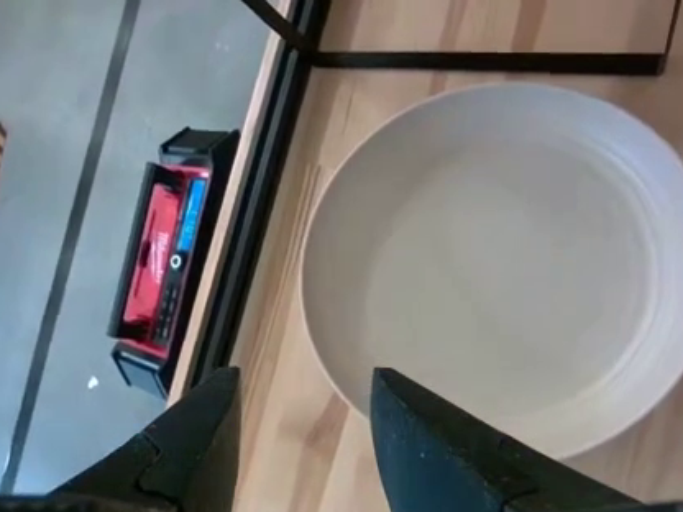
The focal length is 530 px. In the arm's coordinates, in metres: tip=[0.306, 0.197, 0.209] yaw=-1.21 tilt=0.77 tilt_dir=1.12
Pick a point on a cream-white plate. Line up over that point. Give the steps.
Cream-white plate: pixel (511, 260)
Going straight down, the gripper lands at: (507, 394)
Gap right in the picture ≈ 0.008 m
Gap up in the picture ≈ 0.072 m
Picture right, in the arm's axes = (cos(yaw), sin(yaw)) = (cos(-1.21), sin(-1.21)) = (0.353, -0.936)
Picture up, in the arm's axes = (-sin(yaw), cos(yaw)) = (0.936, 0.353)
Move = gap right · picture right + gap up · picture up = 0.008 · (0.353, -0.936) + 0.072 · (0.936, 0.353) = (0.070, 0.018) m
Goal = tip + move = (0.306, 0.197) + (0.070, 0.018) = (0.376, 0.215) m
Length of the move = √(0.070² + 0.018²) = 0.072 m
Lined up before moving (within 0.02 m)? 0.072 ≥ 0.02, so no
